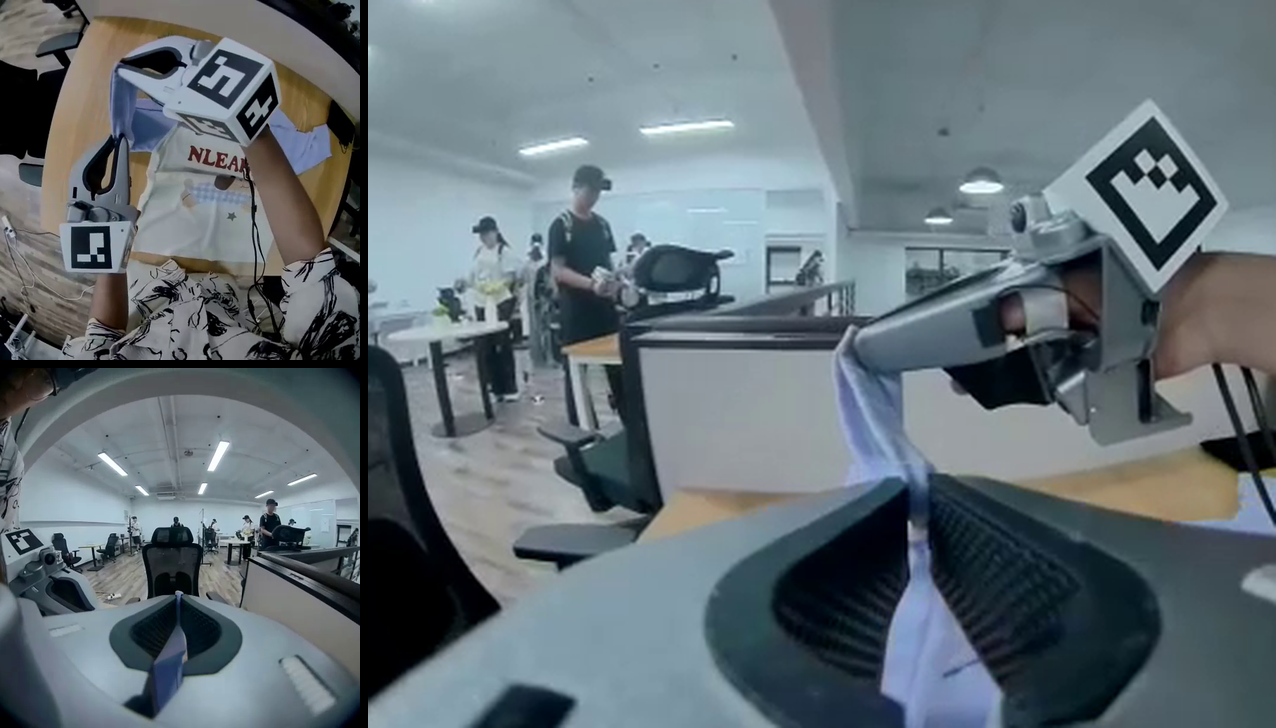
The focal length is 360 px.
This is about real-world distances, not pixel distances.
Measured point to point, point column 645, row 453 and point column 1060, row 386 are 620 millimeters apart.
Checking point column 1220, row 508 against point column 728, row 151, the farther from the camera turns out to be point column 728, row 151.
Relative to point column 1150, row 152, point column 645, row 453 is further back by 501 millimeters.
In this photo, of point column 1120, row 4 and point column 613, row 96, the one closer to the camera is point column 1120, row 4.
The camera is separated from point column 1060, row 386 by 152 millimeters.
